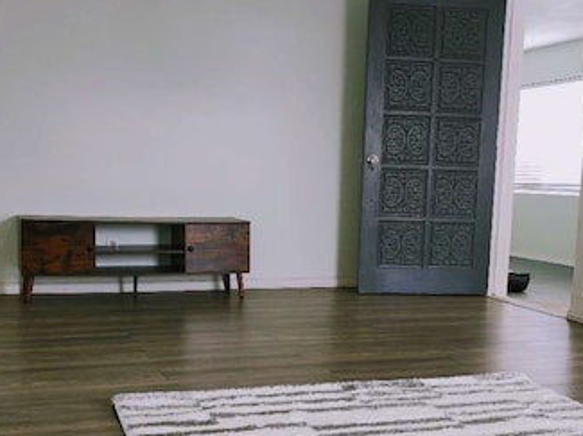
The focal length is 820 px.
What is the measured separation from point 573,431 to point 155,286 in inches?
138

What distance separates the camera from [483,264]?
227 inches

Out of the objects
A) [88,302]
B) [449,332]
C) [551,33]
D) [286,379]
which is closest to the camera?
[286,379]

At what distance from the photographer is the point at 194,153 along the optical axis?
5.65 m

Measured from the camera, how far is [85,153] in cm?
543

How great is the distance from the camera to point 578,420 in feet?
8.86

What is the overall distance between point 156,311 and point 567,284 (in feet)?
12.4

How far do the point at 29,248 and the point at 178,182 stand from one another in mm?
1113

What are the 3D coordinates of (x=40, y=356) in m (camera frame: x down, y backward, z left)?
(0.60, -3.58, 1.09)

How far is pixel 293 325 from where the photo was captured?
14.5ft

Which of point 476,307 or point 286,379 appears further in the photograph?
point 476,307

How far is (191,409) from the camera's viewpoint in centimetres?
276

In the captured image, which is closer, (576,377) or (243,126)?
(576,377)

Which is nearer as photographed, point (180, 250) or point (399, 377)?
point (399, 377)

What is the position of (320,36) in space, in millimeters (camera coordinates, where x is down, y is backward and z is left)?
(-1258, -5914, -205)

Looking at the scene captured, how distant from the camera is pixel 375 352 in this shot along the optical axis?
12.5 ft

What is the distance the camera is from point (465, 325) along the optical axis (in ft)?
14.9

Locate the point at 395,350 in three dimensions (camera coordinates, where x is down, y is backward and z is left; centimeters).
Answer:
(63, -385, -49)

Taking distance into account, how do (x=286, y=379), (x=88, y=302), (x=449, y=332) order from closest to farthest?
(x=286, y=379)
(x=449, y=332)
(x=88, y=302)

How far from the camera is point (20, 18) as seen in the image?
5.29 meters

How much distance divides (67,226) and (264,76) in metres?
1.74

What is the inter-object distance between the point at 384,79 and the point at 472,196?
101cm

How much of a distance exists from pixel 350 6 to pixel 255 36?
742mm
